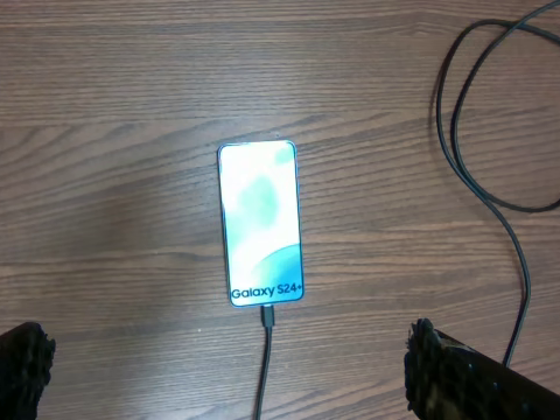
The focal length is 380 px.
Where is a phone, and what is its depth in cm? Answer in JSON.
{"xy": [259, 188], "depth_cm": 36.7}
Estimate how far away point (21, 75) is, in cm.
34.0
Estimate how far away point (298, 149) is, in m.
0.380
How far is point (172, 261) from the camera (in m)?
0.367
